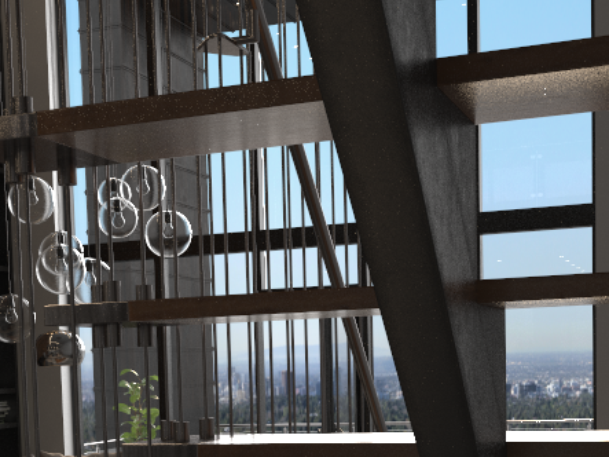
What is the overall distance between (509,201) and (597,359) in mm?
1362

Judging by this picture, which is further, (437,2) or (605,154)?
(437,2)

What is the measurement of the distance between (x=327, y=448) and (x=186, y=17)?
28.4 ft

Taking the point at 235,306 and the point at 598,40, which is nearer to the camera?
the point at 598,40

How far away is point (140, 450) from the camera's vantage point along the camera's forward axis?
195 centimetres

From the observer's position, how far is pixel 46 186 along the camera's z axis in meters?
6.12

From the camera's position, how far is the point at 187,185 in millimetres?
10065

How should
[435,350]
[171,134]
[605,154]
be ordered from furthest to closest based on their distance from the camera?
[605,154], [171,134], [435,350]

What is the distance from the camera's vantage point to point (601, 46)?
1.32 meters

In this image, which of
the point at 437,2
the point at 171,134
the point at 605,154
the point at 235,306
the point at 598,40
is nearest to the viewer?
the point at 598,40

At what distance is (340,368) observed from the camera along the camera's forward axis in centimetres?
994

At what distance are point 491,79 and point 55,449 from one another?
29.8 feet

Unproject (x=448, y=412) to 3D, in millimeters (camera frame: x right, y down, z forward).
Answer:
(178, 225, 1494)

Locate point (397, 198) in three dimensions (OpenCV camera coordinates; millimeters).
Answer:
(94, -27, 1281)

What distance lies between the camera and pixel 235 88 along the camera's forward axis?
4.70ft

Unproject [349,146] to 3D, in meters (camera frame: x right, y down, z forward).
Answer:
(0.04, -0.08, 1.25)

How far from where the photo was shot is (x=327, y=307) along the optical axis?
5.33 feet

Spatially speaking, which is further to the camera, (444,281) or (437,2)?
(437,2)

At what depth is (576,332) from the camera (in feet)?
29.6

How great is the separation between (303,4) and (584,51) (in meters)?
0.33

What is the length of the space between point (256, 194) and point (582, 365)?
2821 millimetres

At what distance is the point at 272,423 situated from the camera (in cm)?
244

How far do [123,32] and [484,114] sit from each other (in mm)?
9115
